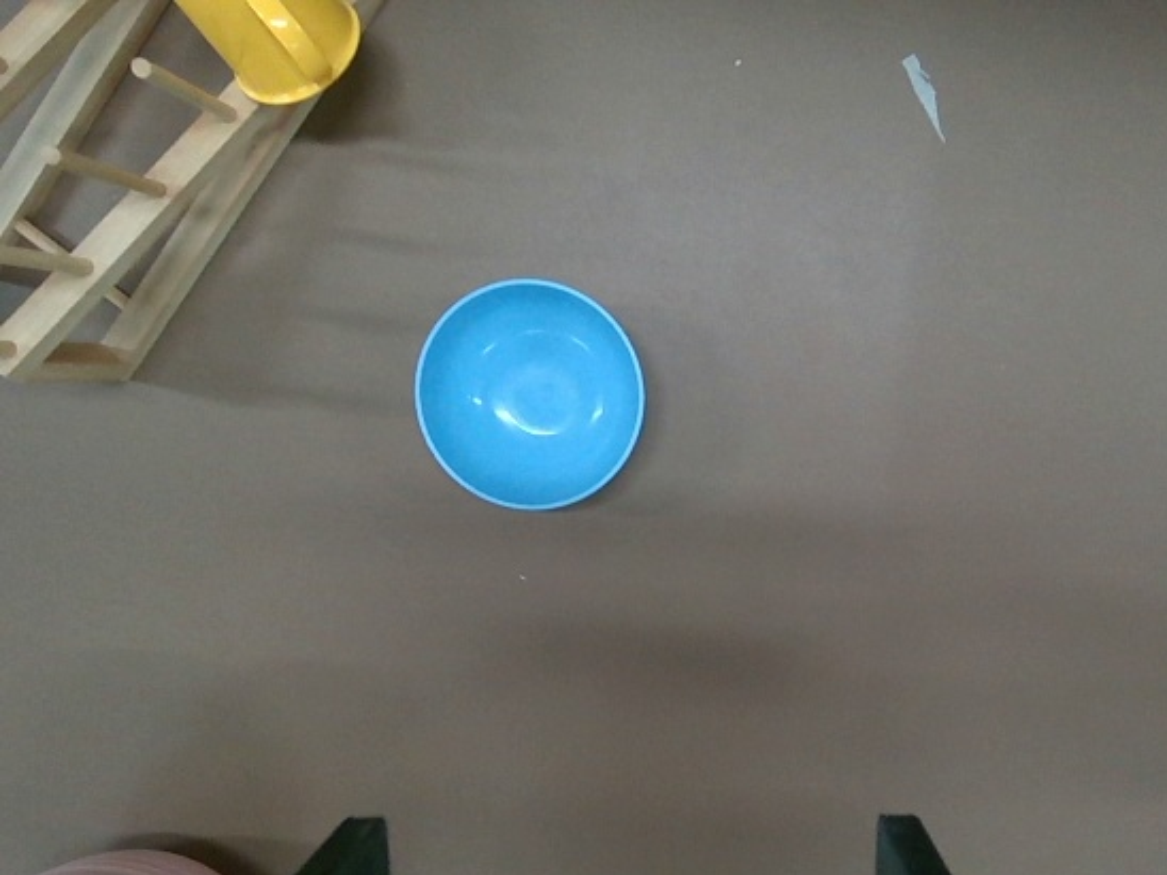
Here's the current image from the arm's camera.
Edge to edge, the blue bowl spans 13.6 cm.
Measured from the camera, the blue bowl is 51.7 cm away.
